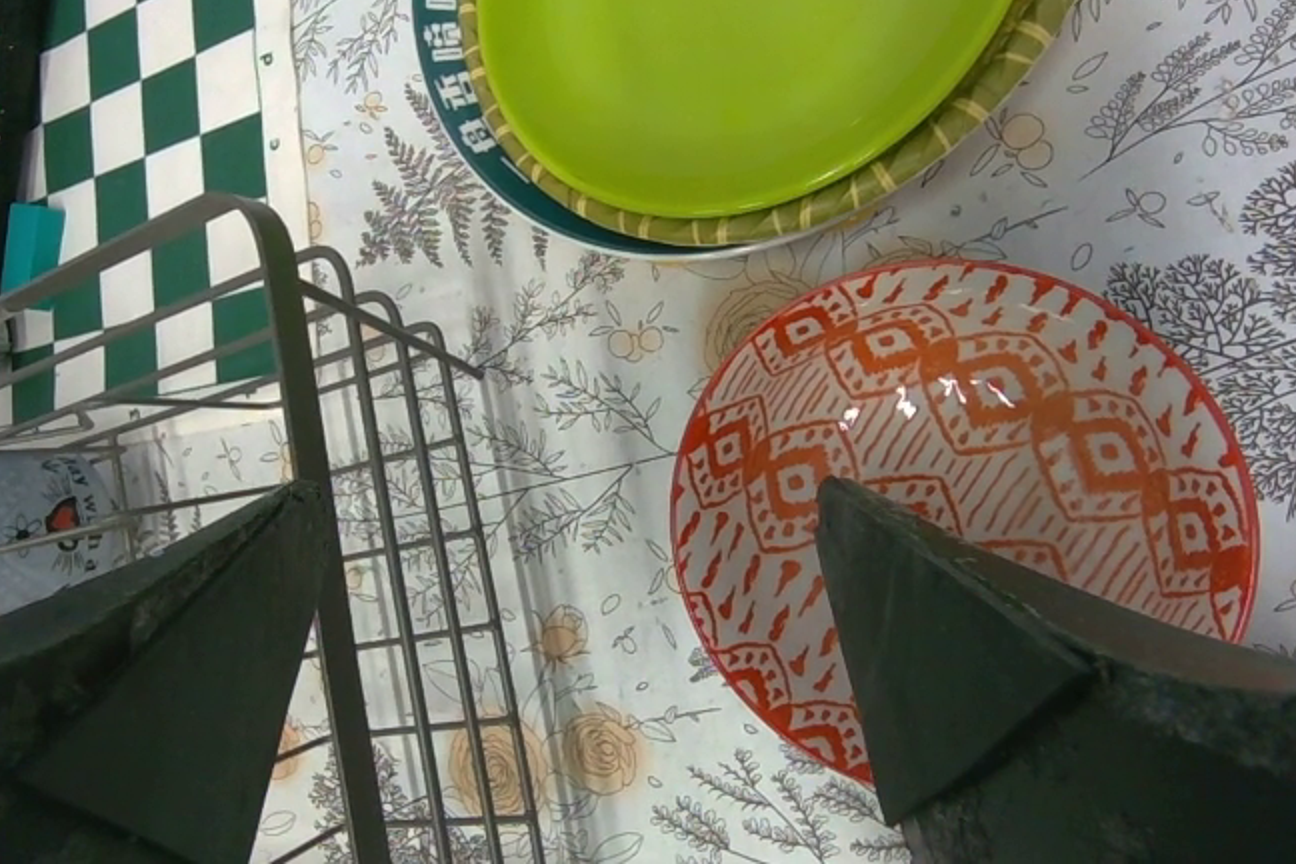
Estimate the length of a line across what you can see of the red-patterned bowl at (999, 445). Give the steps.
Physical span ≈ 11.7 cm
Opposite edges: (683, 595), (1210, 395)
Span in pixels = √((1210 − 683)² + (595 − 395)²) = 564 px
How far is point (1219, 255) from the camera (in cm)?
20.9
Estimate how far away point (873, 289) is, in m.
0.20
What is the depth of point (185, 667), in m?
0.10
